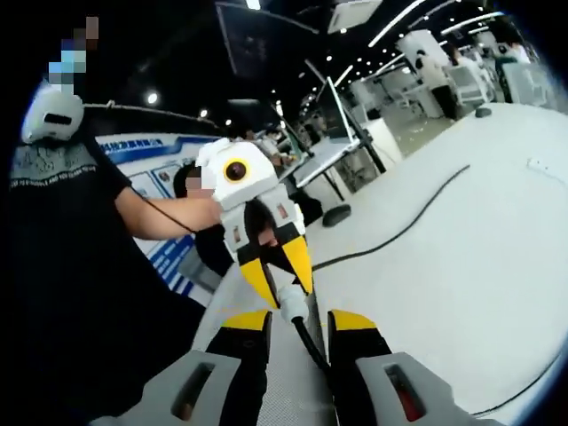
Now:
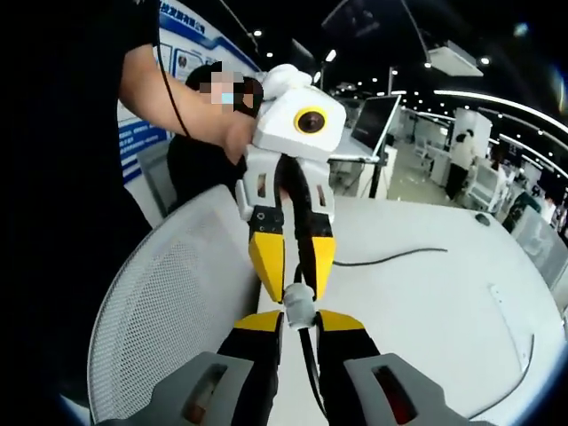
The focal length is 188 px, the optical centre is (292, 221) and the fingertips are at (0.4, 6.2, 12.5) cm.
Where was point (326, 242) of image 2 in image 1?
[294, 243]
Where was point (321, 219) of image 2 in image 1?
[286, 229]
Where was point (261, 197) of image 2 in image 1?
[238, 242]
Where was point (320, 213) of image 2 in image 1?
[284, 225]
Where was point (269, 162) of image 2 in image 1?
[238, 215]
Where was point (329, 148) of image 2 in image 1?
[266, 175]
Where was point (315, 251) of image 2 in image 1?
[287, 256]
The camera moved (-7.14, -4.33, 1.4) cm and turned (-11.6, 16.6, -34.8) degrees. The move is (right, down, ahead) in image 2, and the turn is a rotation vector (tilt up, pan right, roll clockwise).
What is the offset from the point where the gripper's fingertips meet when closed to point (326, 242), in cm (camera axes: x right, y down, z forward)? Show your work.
Same point in image 1: (294, 243)
Lens distortion: small
Without the rotation = (294, 243) rotated by (11.6, -16.6, 34.8) degrees = (239, 187)
Shift in x = 239 - 326 = -87 px
Pixels from centre = 239 - 292 = -53 px
Depth = (focal length * move right - pixels from centre * move ahead) / shift = (188 * (-7.14) - (-53) * 1.4) / (-87) = (-1342.32 - (-74.2)) / (-87) = -1268.12 / (-87) = 14.6 cm
Right of the camera = (x - centre x) * depth / focal length = (326 - 292) * 14.6 / 188 = 2.6 cm
Down from the camera = (y - centre y) * depth / focal length = (242 - 221) * 14.6 / 188 = 1.6 cm
From the fingertips = (right, down, depth) - fingertips = (2.6, 1.6, 14.6) - (0.4, 6.2, 12.5) = (2.2, -4.6, 2.1) cm
Would closing now pinch that exact spot? no
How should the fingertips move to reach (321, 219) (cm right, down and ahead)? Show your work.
Same point in image 1: (286, 229)
Lens distortion: small
Without the rotation = (286, 229) rotated by (11.6, -16.6, 34.8) degrees = (240, 170)
Shift in x = 240 - 321 = -81 px
Pixels from centre = 240 - 292 = -52 px
Depth = (focal length * move right - pixels from centre * move ahead) / shift = (188 * (-7.14) - (-52) * 1.4) / (-81) = (-1342.32 - (-72.8)) / (-81) = -1269.52 / (-81) = 15.7 cm
Right of the camera = (x - centre x) * depth / focal length = (321 - 292) * 15.7 / 188 = 2.4 cm
Down from the camera = (y - centre y) * depth / focal length = (219 - 221) * 15.7 / 188 = -0.2 cm
From the fingertips = (right, down, depth) - fingertips = (2.4, -0.2, 15.7) - (0.4, 6.2, 12.5) = (2.0, -6.4, 3.2) cm
Would closing now pinch that exact spot? no
